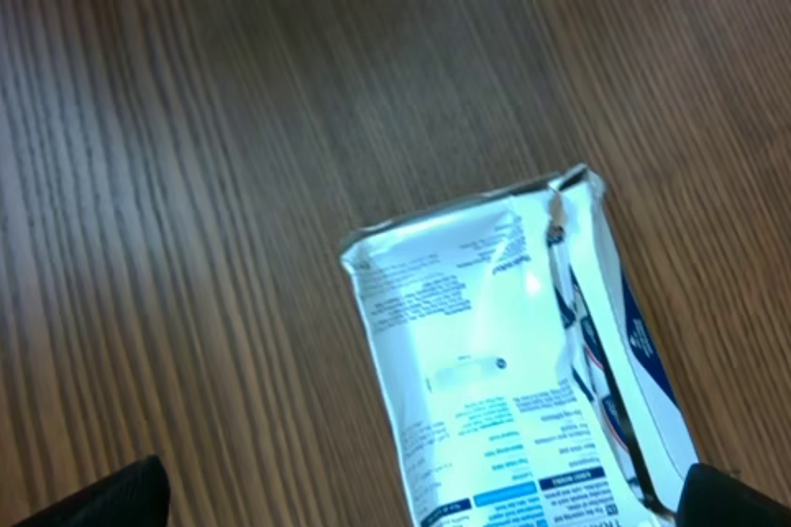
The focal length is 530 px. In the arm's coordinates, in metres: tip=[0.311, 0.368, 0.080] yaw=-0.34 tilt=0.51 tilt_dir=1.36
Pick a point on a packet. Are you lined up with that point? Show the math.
Packet: pixel (511, 394)
Where the gripper would land: (439, 424)
Gap right in the image ≈ 0.022 m
Gap up in the image ≈ 0.010 m
Image right, in the arm's axes = (cos(yaw), sin(yaw)) = (cos(-0.34), sin(-0.34)) = (0.943, -0.333)
Image up, in the arm's axes = (-sin(yaw), cos(yaw)) = (0.333, 0.943)
Move = gap right · image right + gap up · image up = 0.022 · (0.943, -0.333) + 0.010 · (0.333, 0.943) = (0.024, 0.002) m
New position = tip + move = (0.311, 0.368) + (0.024, 0.002) = (0.335, 0.370) m
Distance to move = √(0.024² + 0.002²) = 0.024 m
Lined up (within 0.02 m)? 0.024 ≥ 0.02, so no
